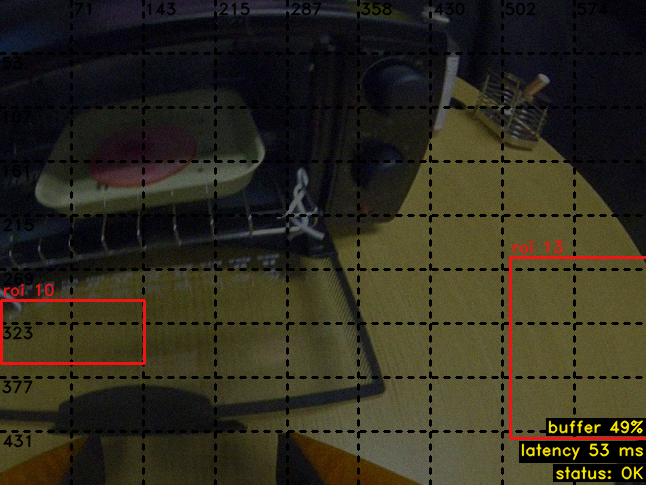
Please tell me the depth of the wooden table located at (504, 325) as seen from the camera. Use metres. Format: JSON {"answer_m": 0.278}
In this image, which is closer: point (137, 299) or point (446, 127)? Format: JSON {"answer": "point (137, 299)"}
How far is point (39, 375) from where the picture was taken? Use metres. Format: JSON {"answer_m": 0.186}
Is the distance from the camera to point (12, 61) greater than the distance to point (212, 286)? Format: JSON {"answer": false}
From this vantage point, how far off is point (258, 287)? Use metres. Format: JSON {"answer_m": 0.268}
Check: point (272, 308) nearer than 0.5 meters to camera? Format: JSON {"answer": true}
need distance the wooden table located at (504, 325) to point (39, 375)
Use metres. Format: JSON {"answer_m": 0.360}
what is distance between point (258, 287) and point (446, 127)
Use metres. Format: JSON {"answer_m": 0.385}
